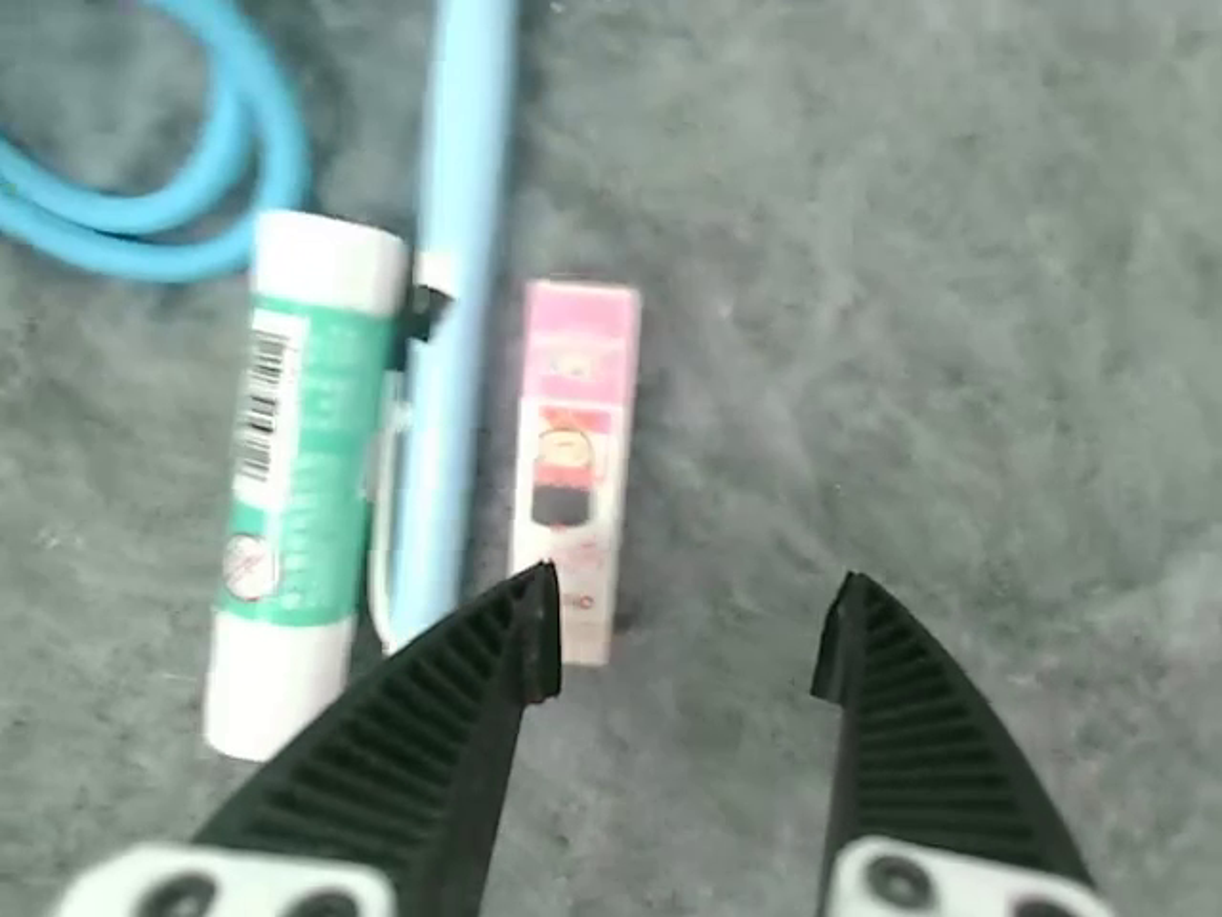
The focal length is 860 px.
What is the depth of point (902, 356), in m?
0.146
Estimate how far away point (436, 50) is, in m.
0.134
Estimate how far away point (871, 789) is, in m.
0.087
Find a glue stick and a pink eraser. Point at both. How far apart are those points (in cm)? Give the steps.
Glue stick: at (329, 277), depth ≈ 12.6 cm
Pink eraser: at (583, 329), depth ≈ 13.3 cm
Gap in the image plane ≈ 3.7 cm
Depth gap = 13.3 - 12.6 = 0.7 cm
Straight-line distance = √(gap in the image plane² + depth gap²) = √(3.7² + 0.7²) = 3.8 cm
